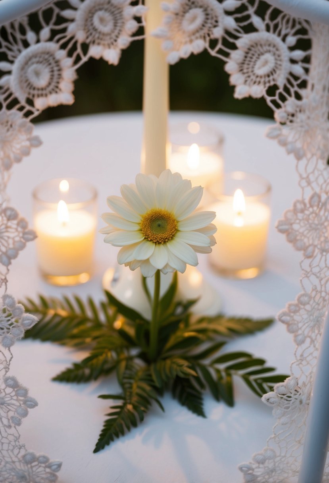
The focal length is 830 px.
How far is the clear glass votive holder @ (241,225) located from the white pillar candle base @ (186,289)? Answer: 2.7 inches
what is distance of the clear glass votive holder @ (241,225) to the camera Answer: 24.5 inches
Let me check the distance from the green flower stem @ (154,318) to the white daisy flower @ (159,225). Answer: 3.1 inches
